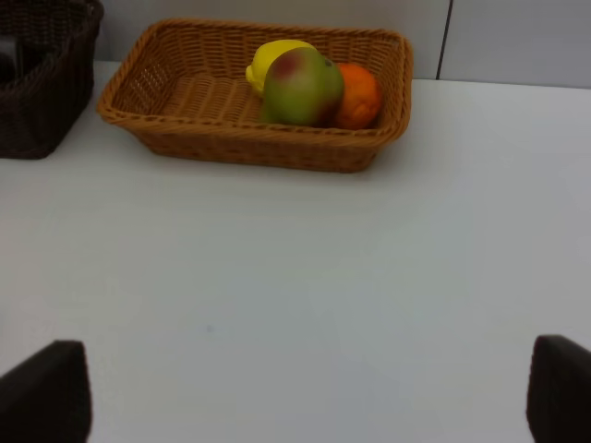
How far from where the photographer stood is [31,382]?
0.314 feet

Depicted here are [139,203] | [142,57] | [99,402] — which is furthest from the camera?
[142,57]

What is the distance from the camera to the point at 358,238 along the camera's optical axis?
0.513 metres

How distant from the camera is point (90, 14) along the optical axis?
0.625m

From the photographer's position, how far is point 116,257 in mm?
503

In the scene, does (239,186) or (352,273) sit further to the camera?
(239,186)

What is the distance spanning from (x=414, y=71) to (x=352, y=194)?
0.218 metres

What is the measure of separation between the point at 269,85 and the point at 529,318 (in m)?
0.319

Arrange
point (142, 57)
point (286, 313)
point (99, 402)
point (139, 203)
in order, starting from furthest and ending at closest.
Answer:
point (142, 57) → point (139, 203) → point (286, 313) → point (99, 402)

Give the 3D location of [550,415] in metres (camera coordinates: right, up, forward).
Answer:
(0.047, -0.036, 0.105)

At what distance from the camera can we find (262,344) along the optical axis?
439 mm

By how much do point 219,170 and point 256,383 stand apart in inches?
9.53

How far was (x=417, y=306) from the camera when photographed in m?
0.462

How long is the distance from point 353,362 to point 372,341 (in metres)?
0.025

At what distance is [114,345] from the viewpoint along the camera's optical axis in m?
0.440

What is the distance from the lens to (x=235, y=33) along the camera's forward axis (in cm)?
64.9

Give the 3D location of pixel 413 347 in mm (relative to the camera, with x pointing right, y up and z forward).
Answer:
(89, -97, 436)

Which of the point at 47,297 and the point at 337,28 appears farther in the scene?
the point at 337,28

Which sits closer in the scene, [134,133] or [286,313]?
[286,313]

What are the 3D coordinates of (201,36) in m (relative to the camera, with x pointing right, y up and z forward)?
(-0.111, 0.216, 0.656)

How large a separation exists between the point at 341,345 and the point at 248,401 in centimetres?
8.2

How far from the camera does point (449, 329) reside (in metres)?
0.447

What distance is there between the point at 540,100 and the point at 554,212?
0.602 ft
